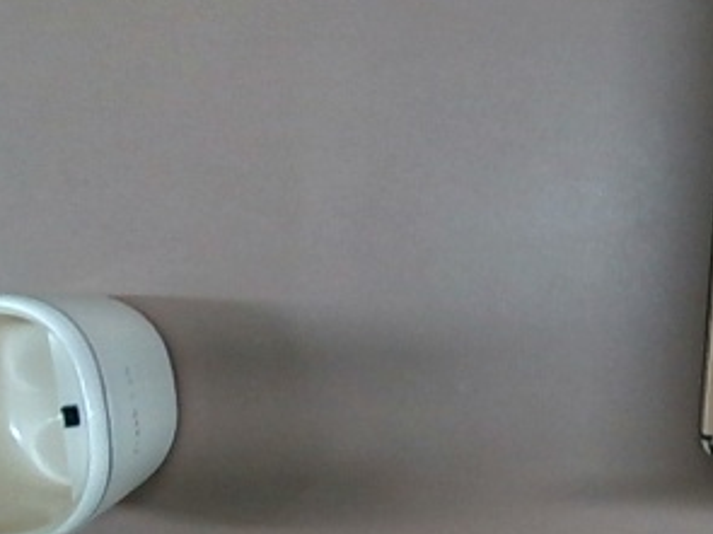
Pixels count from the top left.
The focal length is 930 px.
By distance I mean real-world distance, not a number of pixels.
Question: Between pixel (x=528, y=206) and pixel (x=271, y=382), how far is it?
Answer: 0.20 meters

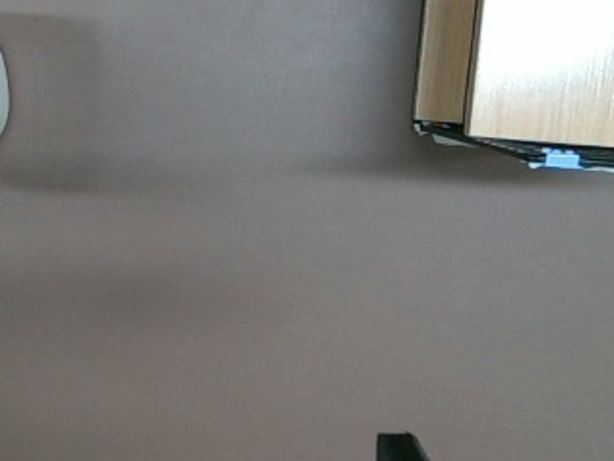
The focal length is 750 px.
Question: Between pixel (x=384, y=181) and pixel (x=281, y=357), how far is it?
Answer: 0.17 meters

